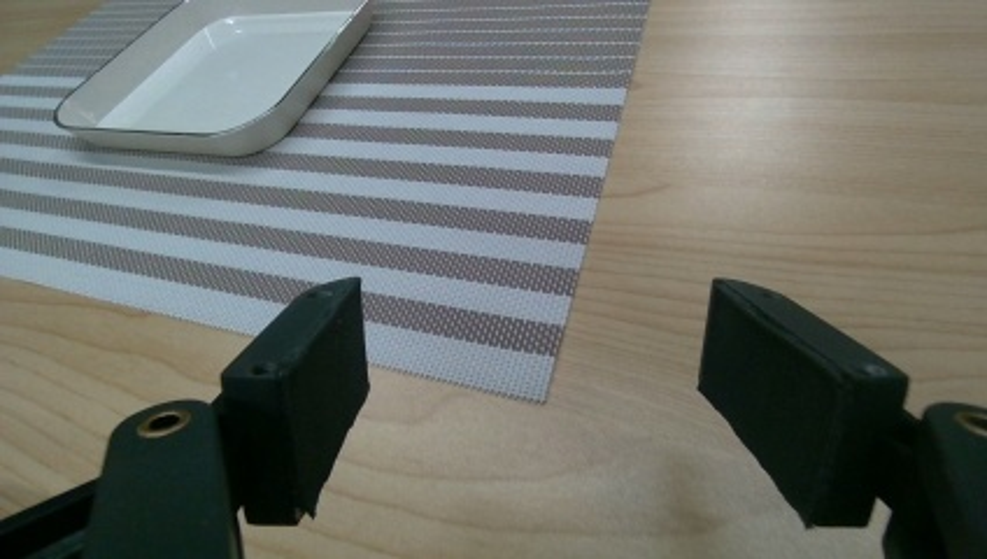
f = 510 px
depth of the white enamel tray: 0.304m
